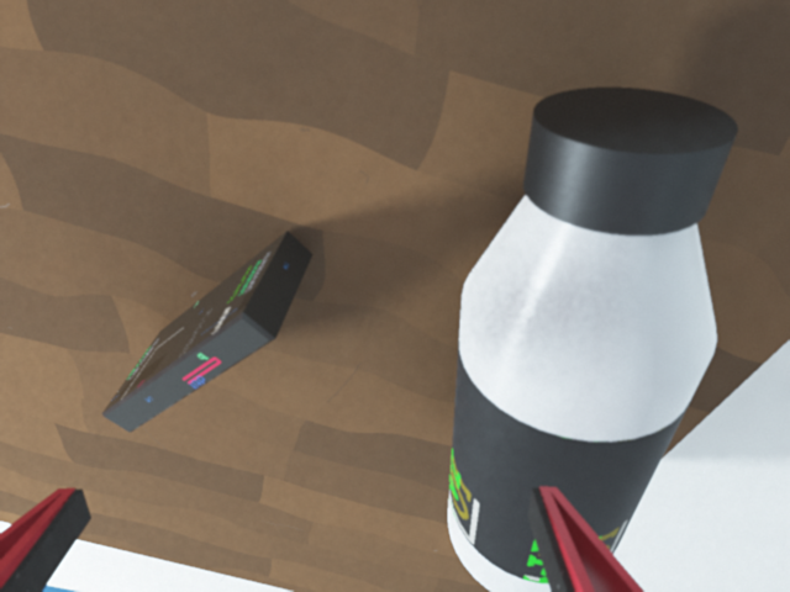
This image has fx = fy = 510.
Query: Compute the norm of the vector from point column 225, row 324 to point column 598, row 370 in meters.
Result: 0.074
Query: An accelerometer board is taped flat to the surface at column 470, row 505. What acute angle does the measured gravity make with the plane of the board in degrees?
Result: 38
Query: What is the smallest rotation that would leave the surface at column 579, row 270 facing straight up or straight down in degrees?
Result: 34
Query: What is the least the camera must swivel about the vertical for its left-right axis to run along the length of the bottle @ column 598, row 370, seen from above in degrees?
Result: 88
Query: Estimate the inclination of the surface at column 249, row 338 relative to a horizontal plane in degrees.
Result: 0
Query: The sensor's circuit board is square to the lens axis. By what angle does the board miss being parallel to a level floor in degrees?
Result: 39
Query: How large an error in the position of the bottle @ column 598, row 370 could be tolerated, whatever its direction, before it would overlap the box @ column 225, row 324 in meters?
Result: 0.039
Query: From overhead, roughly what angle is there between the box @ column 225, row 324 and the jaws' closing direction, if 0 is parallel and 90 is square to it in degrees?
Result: 41
